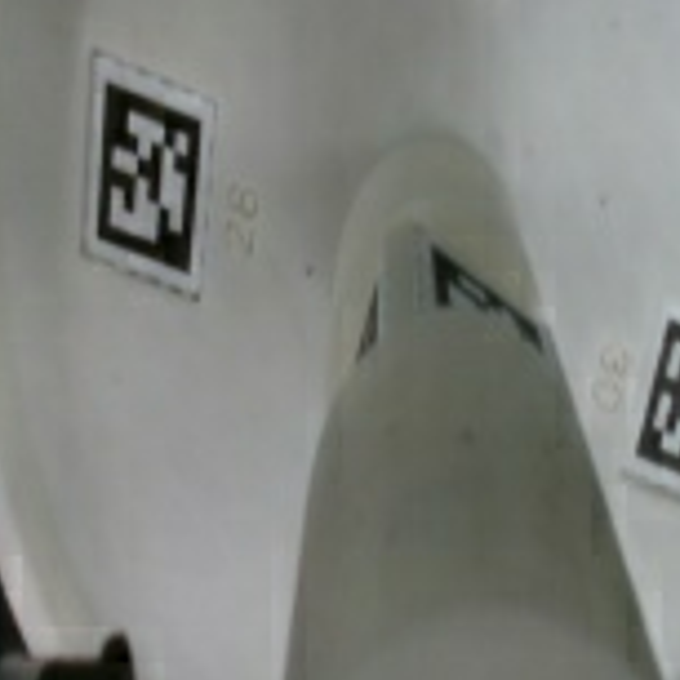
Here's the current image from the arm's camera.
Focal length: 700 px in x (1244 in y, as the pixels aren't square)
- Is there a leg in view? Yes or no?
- Yes
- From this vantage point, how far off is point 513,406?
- 77mm from the camera.
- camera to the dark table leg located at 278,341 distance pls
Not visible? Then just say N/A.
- N/A
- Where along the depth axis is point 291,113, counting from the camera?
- About 145mm from the camera.
